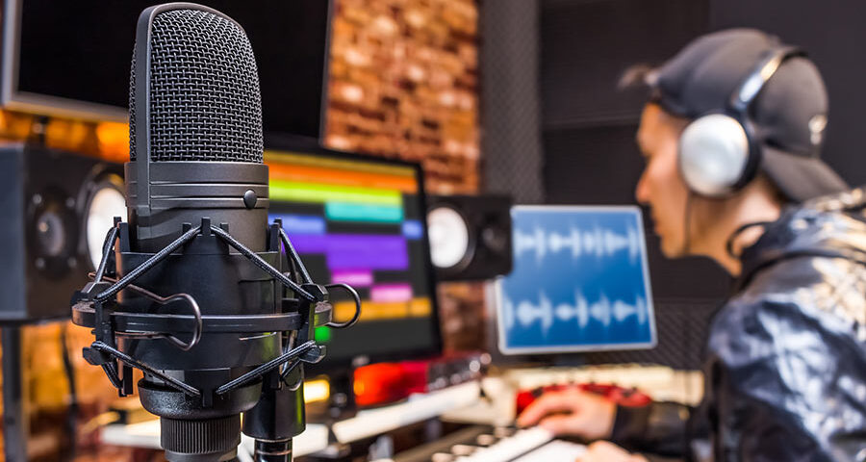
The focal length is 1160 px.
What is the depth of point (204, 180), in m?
0.70
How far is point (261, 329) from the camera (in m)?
0.70
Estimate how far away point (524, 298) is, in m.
1.60
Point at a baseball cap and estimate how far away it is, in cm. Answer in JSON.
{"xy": [768, 112], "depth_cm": 130.4}
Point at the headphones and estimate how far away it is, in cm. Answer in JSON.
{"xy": [727, 136], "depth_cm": 129.1}
